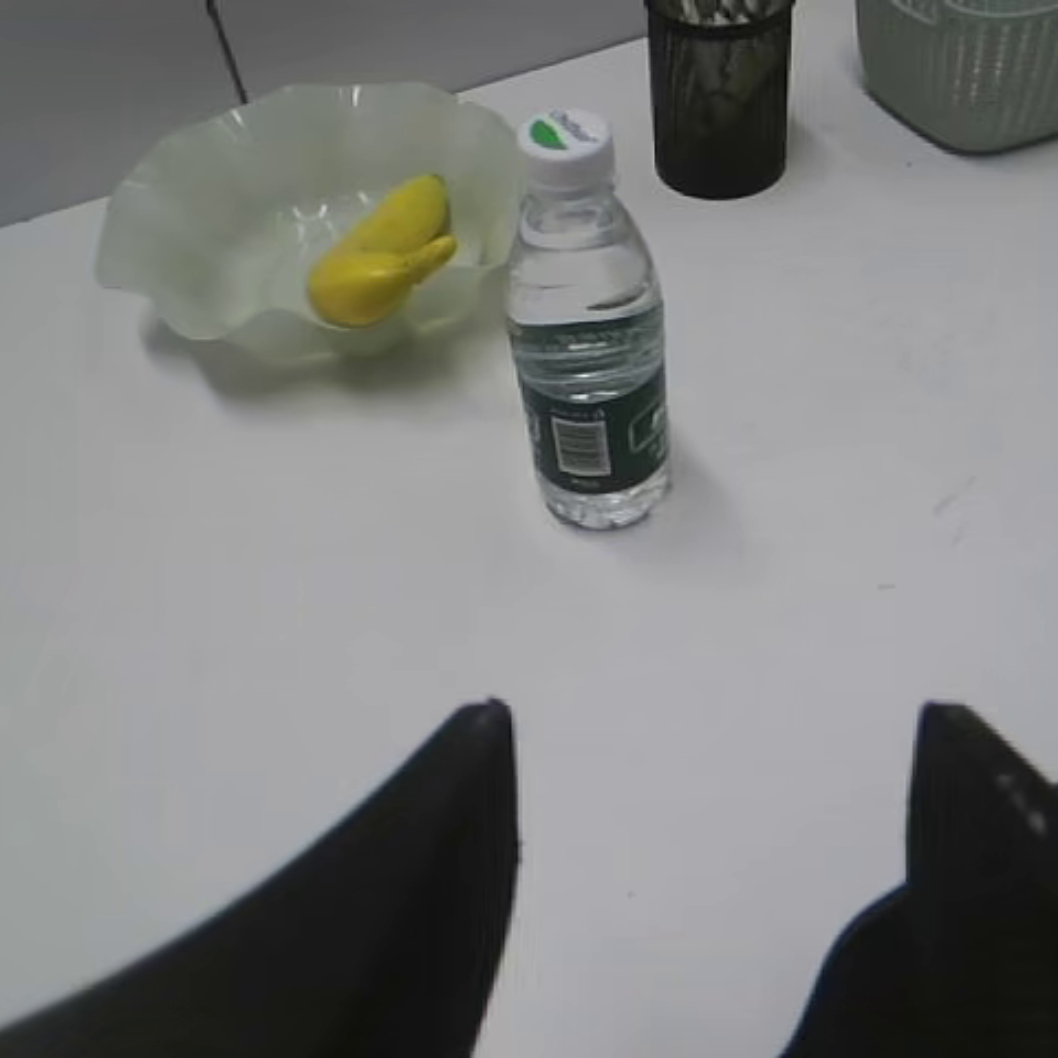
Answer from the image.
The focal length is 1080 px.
Q: How wide is the bottle, for grasping purposes?
A: About 6 centimetres.
Q: How far is the bottle at [591, 355] located from the plate at [168, 232]?
A: About 30 centimetres.
Q: What's the distance from my viewpoint to the bottle?
A: About 39 centimetres.
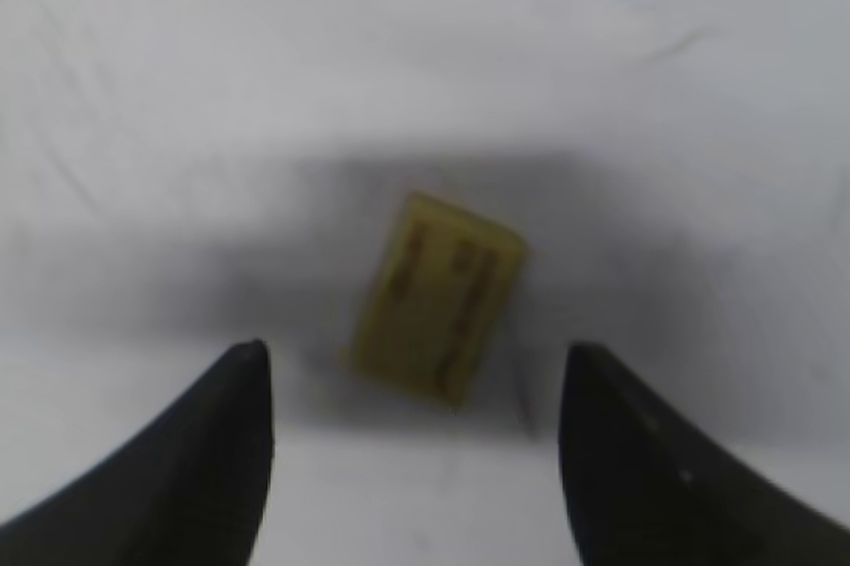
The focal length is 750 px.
Q: What's the distance from my viewpoint to the yellow eraser?
A: About 14 centimetres.
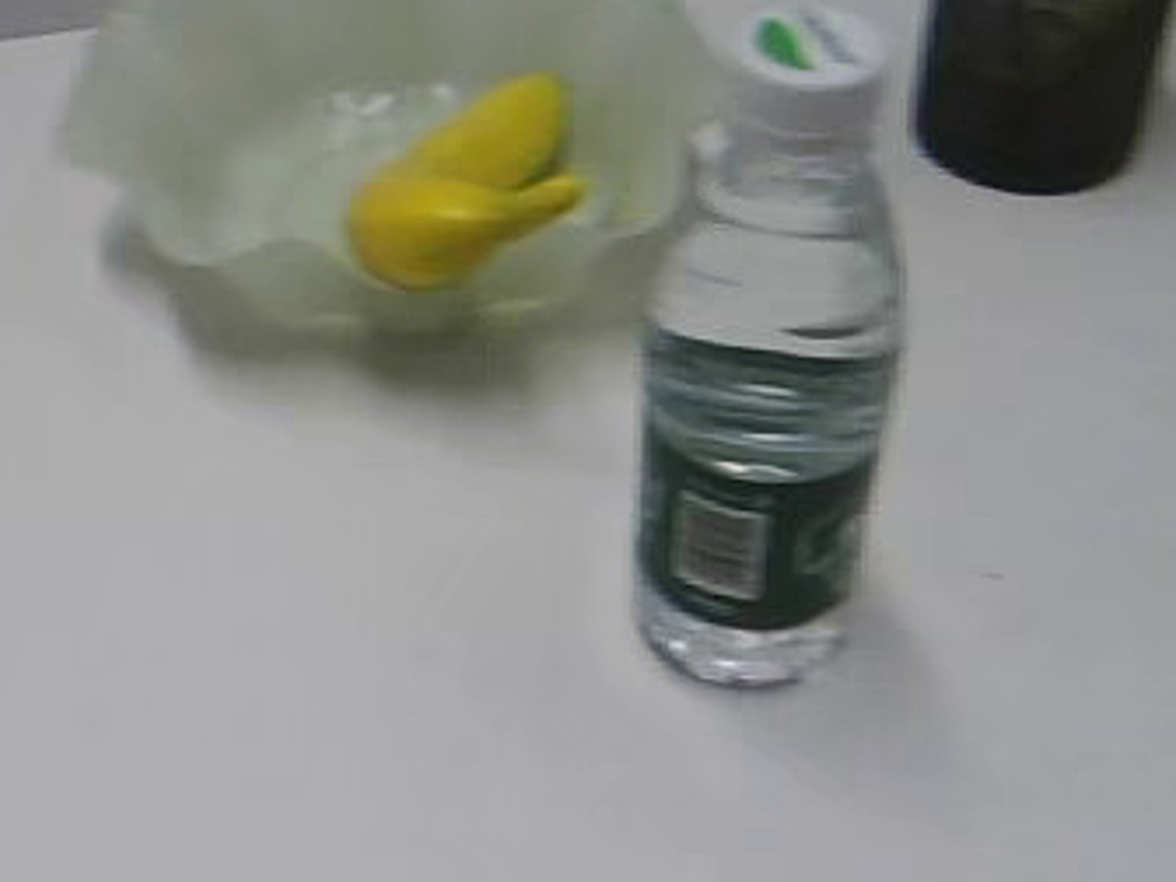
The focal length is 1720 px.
Q: What's the distance from my viewpoint to the plate?
A: About 61 centimetres.
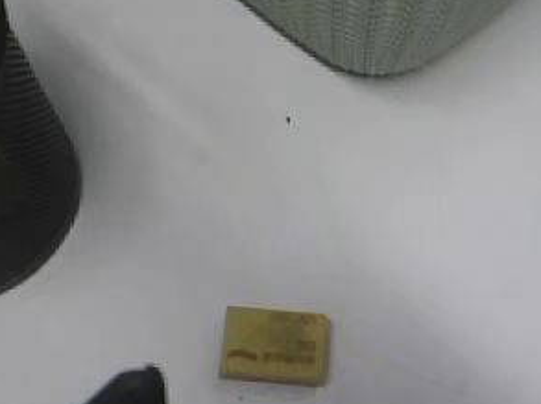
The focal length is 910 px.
Q: What's the distance from my viewpoint to the basket?
A: About 26 centimetres.
